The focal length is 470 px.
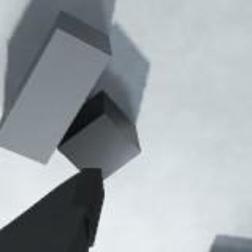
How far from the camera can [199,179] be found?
319 millimetres

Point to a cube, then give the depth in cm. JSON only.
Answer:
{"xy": [100, 136], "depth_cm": 26.0}

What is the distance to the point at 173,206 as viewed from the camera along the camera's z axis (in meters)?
0.327

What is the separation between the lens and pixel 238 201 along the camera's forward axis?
1.084 ft

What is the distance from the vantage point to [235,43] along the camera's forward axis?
0.275m

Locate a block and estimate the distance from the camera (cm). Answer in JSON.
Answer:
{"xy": [52, 89], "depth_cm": 24.3}
